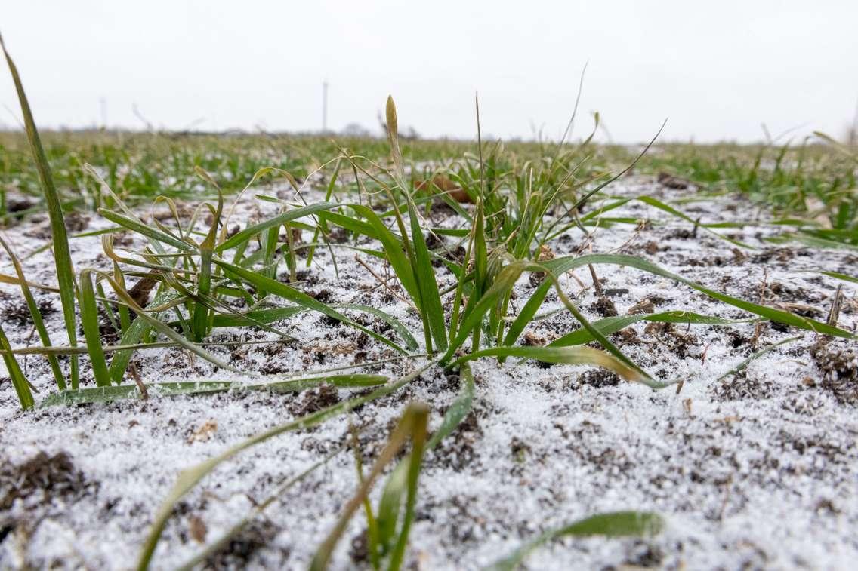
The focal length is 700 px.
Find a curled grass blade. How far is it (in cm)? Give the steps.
Position in the image: (203, 389)
Endpoints: (38, 405), (386, 379)
Span in the image = √((386 − 38)² + (405 − 379)²) = 349 px
True span ≈ 10.5 cm
Distance from the camera = focal length × true span / span in the image = 700 × 10.5 / 349 = 21.1 cm
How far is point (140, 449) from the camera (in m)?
0.190
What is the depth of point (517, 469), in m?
0.181
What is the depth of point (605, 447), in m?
0.188
